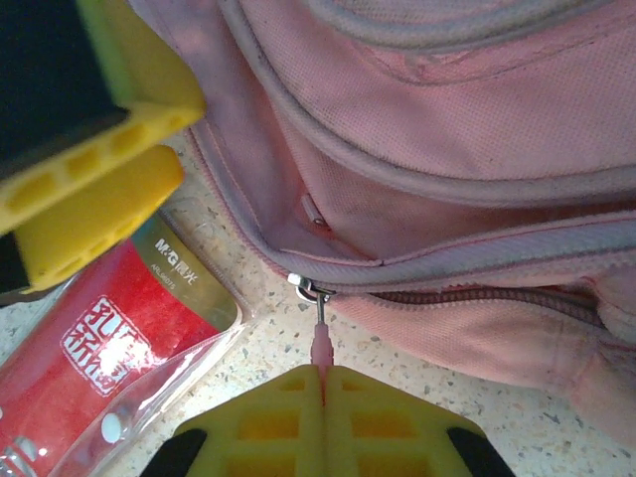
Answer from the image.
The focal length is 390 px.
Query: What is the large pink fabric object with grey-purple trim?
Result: A bag, likely a backpack
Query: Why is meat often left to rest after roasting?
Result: Resting helps the meat hold on to its juices when it is cut.
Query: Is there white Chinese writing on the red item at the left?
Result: Yes, there is white Chinese writing on it.
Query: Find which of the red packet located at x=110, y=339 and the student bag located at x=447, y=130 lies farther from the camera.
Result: The red packet
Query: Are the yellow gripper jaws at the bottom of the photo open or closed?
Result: Closed
